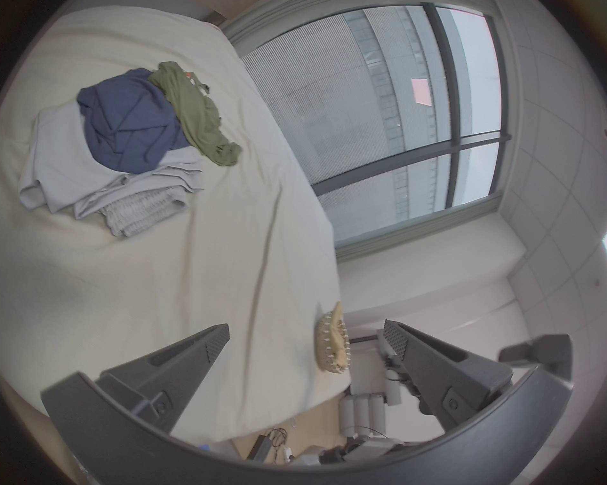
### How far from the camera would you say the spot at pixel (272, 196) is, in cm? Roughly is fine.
62 centimetres

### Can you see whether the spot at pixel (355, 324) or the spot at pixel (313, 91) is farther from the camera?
the spot at pixel (355, 324)

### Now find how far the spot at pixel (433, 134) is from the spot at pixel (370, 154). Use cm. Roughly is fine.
71 centimetres

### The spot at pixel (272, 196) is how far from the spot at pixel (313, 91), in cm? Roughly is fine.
115 centimetres

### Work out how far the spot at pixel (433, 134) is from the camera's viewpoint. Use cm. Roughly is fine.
119 centimetres

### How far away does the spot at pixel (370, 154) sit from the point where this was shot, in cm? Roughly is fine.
145 centimetres

